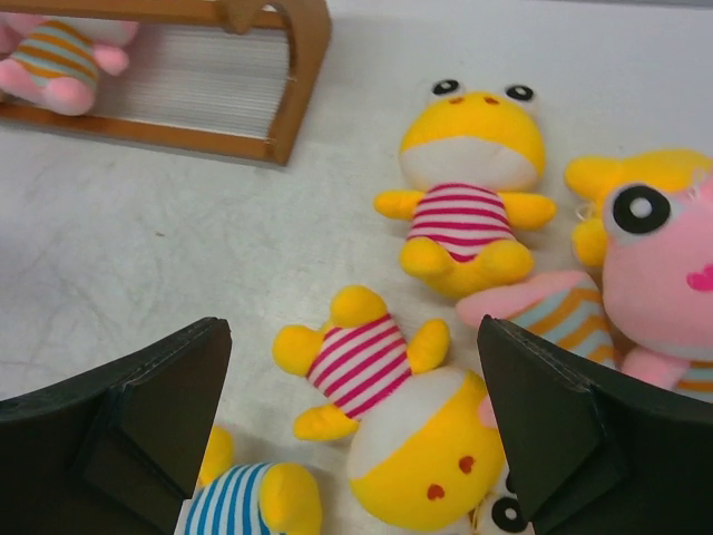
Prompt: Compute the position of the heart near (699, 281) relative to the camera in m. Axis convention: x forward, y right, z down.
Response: 0.226, 0.180, 0.008

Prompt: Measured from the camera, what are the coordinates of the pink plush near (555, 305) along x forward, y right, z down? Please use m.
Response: 0.279, 0.129, 0.026

